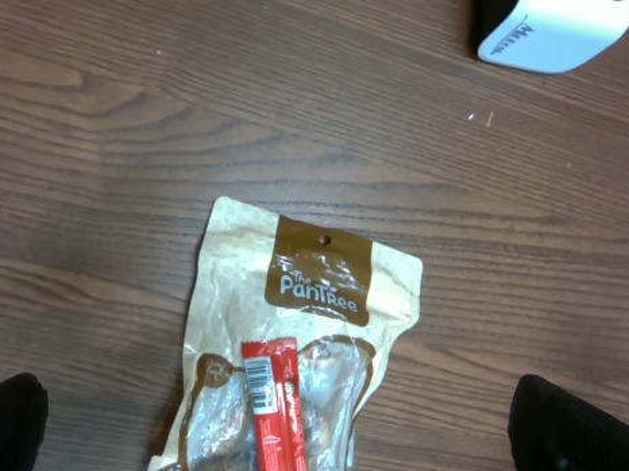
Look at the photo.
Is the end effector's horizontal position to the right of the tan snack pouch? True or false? False
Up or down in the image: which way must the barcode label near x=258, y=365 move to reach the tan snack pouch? Up
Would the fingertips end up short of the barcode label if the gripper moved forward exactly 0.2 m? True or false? False
